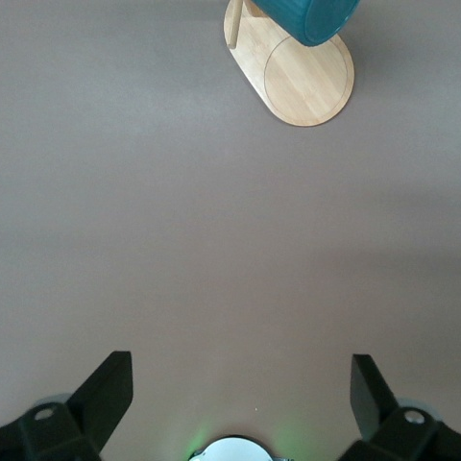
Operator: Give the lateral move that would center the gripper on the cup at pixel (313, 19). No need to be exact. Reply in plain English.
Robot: The lateral shift required before the jaws line up with the cup at pixel (313, 19) is 5 cm right.
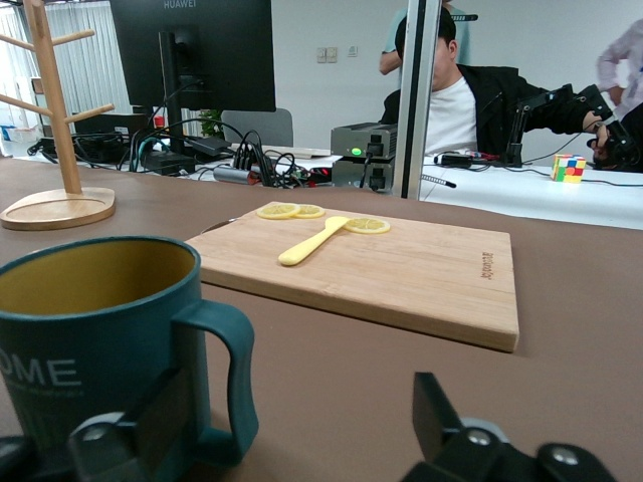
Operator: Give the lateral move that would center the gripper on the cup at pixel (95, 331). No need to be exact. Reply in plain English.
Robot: The lateral shift required before the jaws line up with the cup at pixel (95, 331) is 7 cm left.
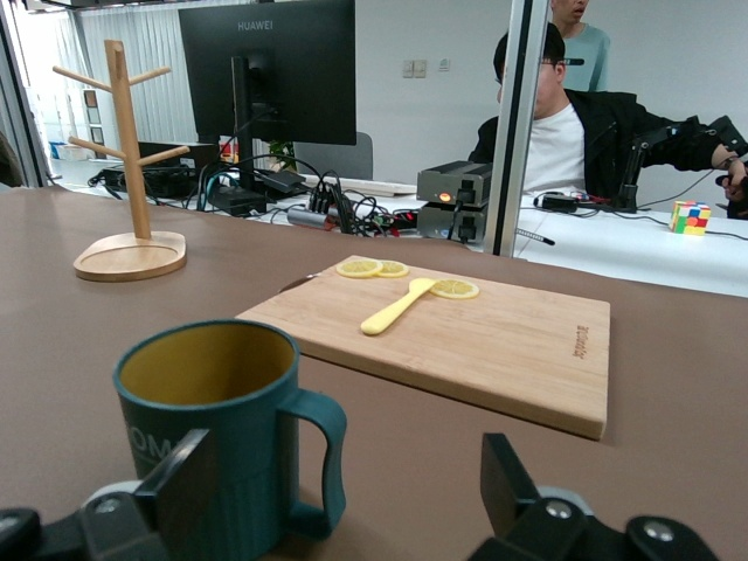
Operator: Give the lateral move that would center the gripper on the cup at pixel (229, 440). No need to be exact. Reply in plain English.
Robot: The lateral shift required before the jaws line up with the cup at pixel (229, 440) is 5 cm left.
